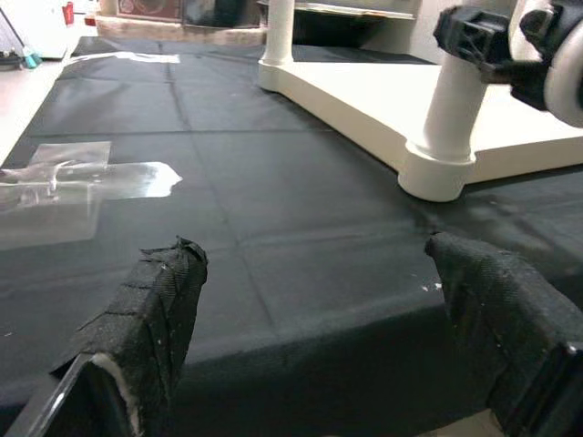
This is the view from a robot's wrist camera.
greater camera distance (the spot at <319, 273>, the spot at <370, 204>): The spot at <370, 204>.
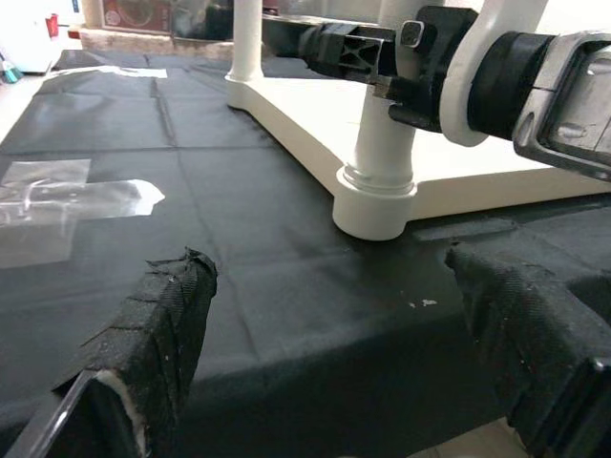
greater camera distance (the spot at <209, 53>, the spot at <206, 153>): The spot at <209, 53>.
